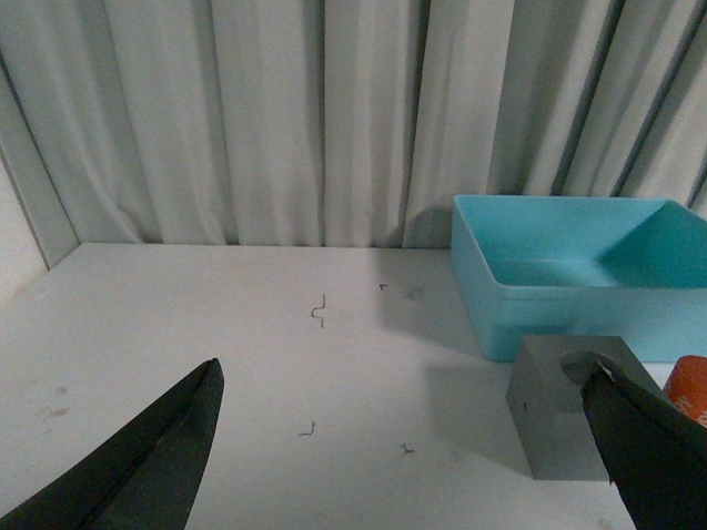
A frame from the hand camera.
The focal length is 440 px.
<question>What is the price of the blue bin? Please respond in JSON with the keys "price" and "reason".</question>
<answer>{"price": null, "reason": "The price cannot be determined from the photo."}</answer>
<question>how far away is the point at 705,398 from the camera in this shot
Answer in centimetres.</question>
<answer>34.9 cm</answer>
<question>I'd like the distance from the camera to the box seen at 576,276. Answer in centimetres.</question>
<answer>62.9 cm</answer>
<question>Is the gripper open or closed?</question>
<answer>It is open.</answer>
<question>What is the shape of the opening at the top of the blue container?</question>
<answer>Rectangular.</answer>
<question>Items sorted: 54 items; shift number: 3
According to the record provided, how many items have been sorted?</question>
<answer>54 items.</answer>
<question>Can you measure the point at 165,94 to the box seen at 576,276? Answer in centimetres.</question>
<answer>60.3 cm</answer>
